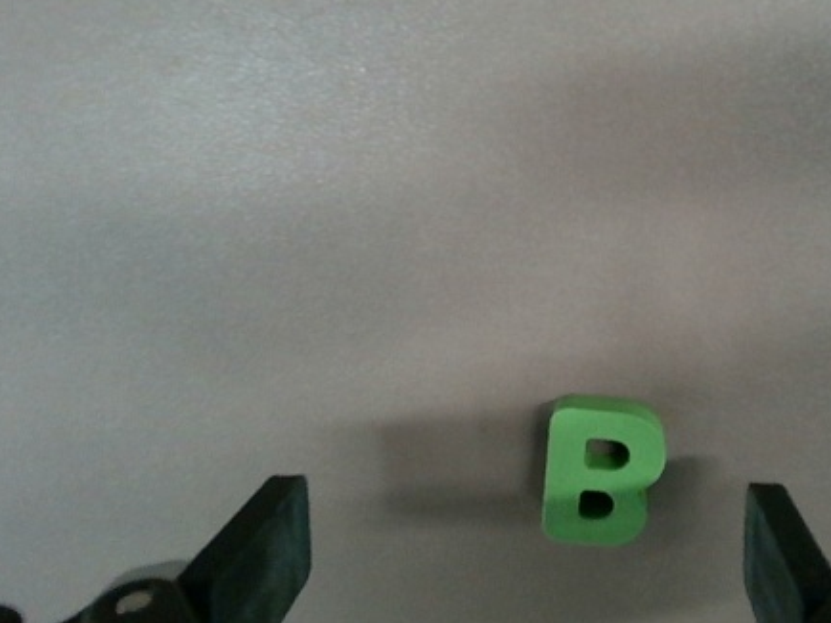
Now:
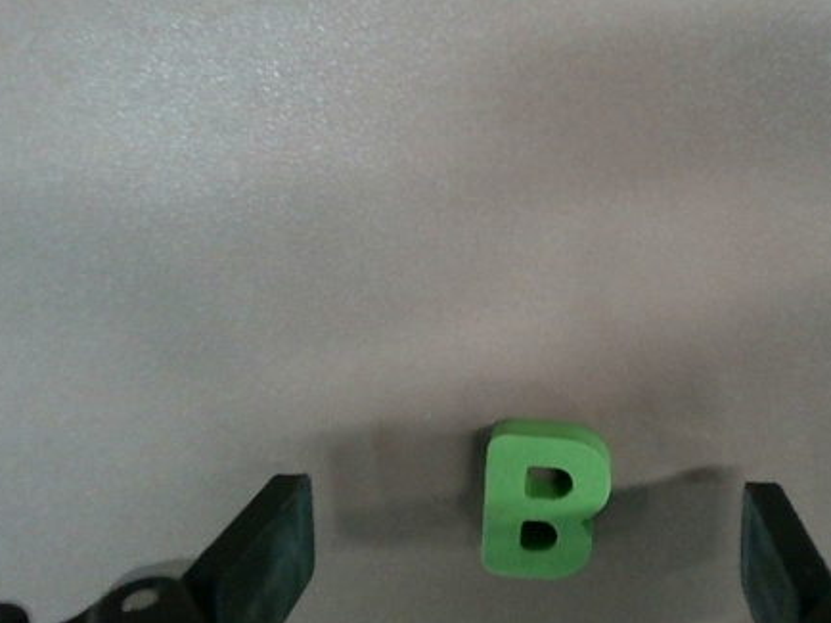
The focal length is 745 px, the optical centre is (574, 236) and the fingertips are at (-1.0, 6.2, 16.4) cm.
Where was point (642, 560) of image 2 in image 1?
[692, 531]
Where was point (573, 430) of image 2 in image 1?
[630, 405]
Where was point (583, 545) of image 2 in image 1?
[637, 514]
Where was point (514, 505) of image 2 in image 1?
[574, 475]
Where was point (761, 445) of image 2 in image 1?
[796, 436]
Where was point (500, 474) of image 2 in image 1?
[561, 446]
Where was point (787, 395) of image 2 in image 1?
[822, 390]
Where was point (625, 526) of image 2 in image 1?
[674, 500]
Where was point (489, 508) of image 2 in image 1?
[550, 478]
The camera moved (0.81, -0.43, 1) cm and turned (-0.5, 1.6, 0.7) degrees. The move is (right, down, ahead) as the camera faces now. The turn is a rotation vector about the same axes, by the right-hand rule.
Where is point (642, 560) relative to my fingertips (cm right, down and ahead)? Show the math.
In image 1: (692, 531)
Lens distortion: small
Corrected for the turn = (692, 531) rotated by (0.5, -1.6, -0.7) degrees = (674, 521)
Shift in y = 521 - 560 = -39 px
Pixels from centre = 521 - 236 = 285 px
Depth = (focal length × move down - pixels from centre × move ahead) / shift = (745 × (-0.43) - 285 × 1) / (-39) = (-320.35 - 285) / (-39) = -605.35 / (-39) = 15.5 cm
Right of the camera = (x - centre x) × depth / focal length = (642 - 574) × 15.5 / 745 = 1.4 cm
Down from the camera = (y - centre y) × depth / focal length = (560 - 236) × 15.5 / 745 = 6.7 cm
From the fingertips = (right, down, depth) - fingertips = (1.4, 6.7, 15.5) - (-1.0, 6.2, 16.4) = (2.4, 0.5, -0.9) cm
Would closing now pinch that exact spot? maybe
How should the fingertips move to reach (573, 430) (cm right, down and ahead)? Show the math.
In image 1: (630, 405)
Lens distortion: small
Corrected for the turn = (630, 405) rotated by (0.5, -1.6, -0.7) degrees = (611, 397)
Shift in x = 611 - 573 = 38 px
Pixels from centre = 611 - 574 = 37 px
Depth = (focal length × move right - pixels from centre × move ahead) / shift = (745 × 0.81 - 37 × 1) / 38 = (603.45 - 37) / 38 = 566.45 / 38 = 14.9 cm
Right of the camera = (x - centre x) × depth / focal length = (573 - 574) × 14.9 / 745 = 0.0 cm
Down from the camera = (y - centre y) × depth / focal length = (430 - 236) × 14.9 / 745 = 3.9 cm
From the fingertips = (right, down, depth) - fingertips = (0.0, 3.9, 14.9) - (-1.0, 6.2, 16.4) = (1.0, -2.3, -1.5) cm
Would closing now pinch that exact spot? no
